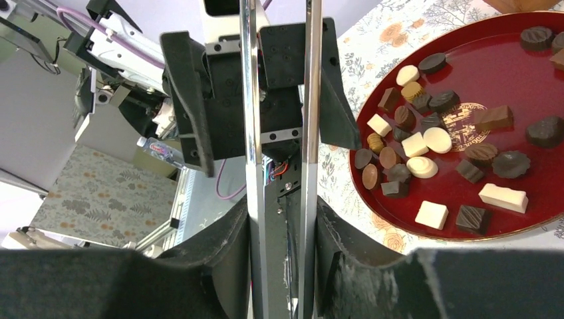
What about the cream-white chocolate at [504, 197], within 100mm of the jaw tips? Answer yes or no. no
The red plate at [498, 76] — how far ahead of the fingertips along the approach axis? 8.9in in the pointing direction.
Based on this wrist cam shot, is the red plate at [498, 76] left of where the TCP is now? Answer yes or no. no
